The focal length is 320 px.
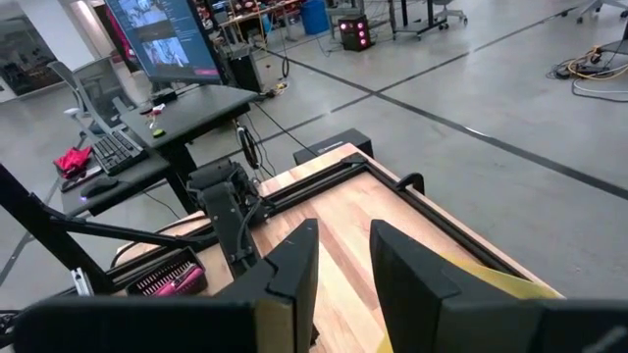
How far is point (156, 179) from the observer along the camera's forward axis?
113.7cm

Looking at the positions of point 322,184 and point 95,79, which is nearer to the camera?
point 322,184

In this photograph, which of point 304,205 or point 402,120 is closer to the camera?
point 304,205

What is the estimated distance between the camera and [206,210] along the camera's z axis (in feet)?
1.48

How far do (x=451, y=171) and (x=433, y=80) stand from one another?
1655 mm

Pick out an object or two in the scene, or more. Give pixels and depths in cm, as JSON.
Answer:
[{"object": "big screen", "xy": [161, 39], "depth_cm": 115.1}, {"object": "desk", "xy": [161, 147], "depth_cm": 112.7}, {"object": "keyboard", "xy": [117, 152], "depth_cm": 125.0}]

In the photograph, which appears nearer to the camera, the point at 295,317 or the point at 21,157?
the point at 295,317

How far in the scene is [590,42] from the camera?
10.491 ft

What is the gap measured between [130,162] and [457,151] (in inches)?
82.24

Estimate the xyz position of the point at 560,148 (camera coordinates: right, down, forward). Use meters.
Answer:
(1.619, -0.194, 2.074)

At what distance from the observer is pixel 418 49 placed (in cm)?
433.7

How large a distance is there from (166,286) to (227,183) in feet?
1.17

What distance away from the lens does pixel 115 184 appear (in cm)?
107.0

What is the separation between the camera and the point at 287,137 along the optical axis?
319.9 centimetres

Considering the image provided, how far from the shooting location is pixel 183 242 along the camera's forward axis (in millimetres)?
764

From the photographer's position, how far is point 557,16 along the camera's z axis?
4.07 m

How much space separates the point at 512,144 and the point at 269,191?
2.02 meters

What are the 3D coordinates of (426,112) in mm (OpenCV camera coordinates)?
(1030, -604, 2923)
